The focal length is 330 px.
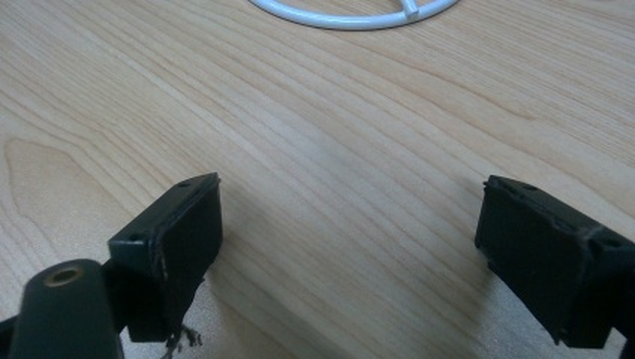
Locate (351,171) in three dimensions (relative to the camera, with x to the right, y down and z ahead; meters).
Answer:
(0.012, -0.003, 0.114)

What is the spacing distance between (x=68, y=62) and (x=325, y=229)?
134mm

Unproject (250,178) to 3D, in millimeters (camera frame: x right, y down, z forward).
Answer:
(-23, 0, 113)

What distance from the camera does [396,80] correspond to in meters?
0.132

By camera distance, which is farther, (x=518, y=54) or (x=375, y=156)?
(x=518, y=54)

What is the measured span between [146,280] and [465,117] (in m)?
0.117

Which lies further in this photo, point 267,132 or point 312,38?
point 312,38

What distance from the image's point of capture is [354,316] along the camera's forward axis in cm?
9.3

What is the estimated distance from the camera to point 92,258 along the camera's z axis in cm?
10.1

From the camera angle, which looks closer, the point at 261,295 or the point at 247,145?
the point at 261,295

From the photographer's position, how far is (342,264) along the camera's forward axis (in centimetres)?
10.0

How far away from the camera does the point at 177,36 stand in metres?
0.146

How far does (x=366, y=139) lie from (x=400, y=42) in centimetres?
5.4

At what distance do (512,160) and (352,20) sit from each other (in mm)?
88

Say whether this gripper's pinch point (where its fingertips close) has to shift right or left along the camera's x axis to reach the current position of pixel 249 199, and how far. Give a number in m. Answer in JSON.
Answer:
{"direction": "left", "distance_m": 0.032}

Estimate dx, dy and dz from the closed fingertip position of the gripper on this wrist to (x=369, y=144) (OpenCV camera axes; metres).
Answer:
(0.010, -0.019, 0.006)

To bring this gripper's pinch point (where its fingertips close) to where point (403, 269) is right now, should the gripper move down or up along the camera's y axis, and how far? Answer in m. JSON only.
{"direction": "down", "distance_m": 0.021}

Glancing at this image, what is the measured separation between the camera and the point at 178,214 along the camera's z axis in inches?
2.71

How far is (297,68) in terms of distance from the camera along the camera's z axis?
0.446 feet

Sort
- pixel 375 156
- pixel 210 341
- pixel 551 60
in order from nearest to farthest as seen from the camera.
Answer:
pixel 210 341
pixel 375 156
pixel 551 60

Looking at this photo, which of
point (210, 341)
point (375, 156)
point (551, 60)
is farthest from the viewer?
point (551, 60)

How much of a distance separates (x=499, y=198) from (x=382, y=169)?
0.135 feet

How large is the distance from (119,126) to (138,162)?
20 millimetres

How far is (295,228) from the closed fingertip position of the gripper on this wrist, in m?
0.020

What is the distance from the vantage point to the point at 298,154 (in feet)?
0.384

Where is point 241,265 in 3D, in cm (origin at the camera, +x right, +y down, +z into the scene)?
(-2.3, 2.7, 10.0)

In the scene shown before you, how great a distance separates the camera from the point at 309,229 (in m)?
0.105
